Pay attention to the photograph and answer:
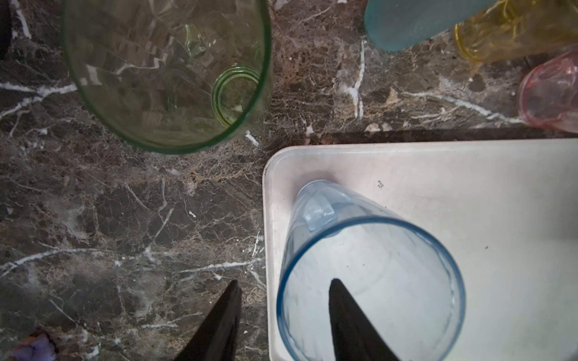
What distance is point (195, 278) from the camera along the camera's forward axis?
24.8cm

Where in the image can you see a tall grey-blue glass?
(368,281)

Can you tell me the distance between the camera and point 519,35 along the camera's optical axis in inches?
5.83

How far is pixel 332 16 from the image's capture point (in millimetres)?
200

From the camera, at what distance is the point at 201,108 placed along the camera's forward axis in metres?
0.217

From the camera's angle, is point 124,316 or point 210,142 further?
point 124,316

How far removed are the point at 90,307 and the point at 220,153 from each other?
25.6 centimetres

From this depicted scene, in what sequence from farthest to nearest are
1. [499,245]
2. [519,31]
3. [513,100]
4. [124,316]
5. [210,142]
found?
1. [124,316]
2. [499,245]
3. [513,100]
4. [519,31]
5. [210,142]

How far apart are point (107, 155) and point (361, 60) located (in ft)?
0.960

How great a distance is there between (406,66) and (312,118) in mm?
106

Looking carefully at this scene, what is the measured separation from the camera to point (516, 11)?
0.140 meters

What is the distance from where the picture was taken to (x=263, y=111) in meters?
0.216

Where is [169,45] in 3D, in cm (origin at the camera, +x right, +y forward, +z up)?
(-11.8, 20.9, 12.5)

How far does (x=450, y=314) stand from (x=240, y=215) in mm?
191

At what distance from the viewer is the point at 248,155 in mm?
224

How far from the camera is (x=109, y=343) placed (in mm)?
266

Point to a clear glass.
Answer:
[166, 72]

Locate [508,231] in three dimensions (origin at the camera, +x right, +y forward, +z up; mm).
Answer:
(250, 225, -59)

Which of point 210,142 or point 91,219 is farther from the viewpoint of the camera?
point 91,219
